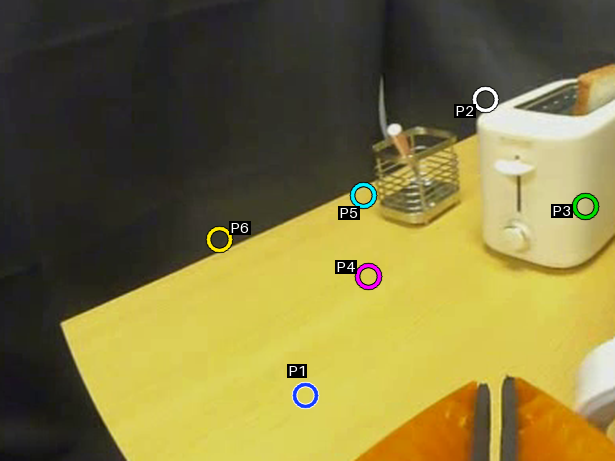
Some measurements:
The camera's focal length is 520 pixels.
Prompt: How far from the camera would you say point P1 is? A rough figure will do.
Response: 38 cm

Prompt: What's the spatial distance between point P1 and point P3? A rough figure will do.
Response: 30 cm

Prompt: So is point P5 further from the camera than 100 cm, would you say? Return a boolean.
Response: False

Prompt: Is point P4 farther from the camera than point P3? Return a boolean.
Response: True

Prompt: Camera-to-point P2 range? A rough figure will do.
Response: 90 cm

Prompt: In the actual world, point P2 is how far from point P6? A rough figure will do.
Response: 59 cm

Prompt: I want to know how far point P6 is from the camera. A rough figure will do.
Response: 101 cm

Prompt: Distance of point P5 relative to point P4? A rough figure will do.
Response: 25 cm

